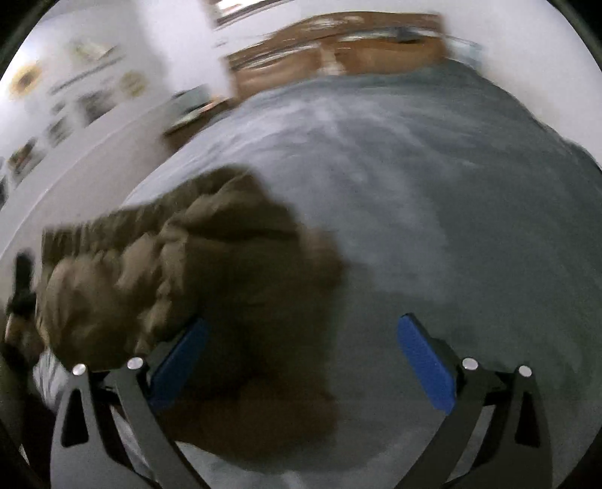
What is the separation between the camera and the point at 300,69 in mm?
1403

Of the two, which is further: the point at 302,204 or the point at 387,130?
the point at 387,130

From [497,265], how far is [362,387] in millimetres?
230

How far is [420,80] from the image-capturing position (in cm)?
94.4

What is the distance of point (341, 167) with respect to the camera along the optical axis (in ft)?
1.568

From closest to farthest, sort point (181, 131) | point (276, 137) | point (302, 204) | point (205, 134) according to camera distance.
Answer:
point (302, 204), point (276, 137), point (205, 134), point (181, 131)

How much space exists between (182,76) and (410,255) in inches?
104.29

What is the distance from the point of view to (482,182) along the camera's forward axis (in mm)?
334

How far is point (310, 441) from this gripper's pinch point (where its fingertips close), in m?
0.150

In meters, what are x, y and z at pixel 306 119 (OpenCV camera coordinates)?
(0.011, -0.494, 0.800)

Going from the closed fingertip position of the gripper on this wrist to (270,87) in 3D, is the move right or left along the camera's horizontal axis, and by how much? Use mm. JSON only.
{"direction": "left", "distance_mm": 265}

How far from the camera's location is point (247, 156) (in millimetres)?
669

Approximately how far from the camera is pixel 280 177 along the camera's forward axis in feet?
1.679

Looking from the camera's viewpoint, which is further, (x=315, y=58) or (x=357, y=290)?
(x=315, y=58)

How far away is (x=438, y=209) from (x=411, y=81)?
1.167 m

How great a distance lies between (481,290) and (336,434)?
0.227 meters

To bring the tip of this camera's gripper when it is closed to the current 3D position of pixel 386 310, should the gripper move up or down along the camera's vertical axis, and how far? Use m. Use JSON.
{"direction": "down", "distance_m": 0.034}

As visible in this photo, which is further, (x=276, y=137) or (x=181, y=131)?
(x=181, y=131)

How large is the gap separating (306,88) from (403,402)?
1524 millimetres

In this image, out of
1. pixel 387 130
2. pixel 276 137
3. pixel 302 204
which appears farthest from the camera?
pixel 276 137

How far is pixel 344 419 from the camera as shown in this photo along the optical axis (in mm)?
174

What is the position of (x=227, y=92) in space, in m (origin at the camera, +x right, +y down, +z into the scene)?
(-0.717, -1.477, 1.767)

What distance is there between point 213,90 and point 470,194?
2354 mm

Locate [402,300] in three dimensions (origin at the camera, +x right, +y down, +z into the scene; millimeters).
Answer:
(114, 61, 244)

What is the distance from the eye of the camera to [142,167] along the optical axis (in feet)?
5.461

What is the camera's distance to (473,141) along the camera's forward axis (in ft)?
1.422

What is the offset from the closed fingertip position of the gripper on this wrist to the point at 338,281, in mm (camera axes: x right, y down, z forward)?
(43, 6, 155)
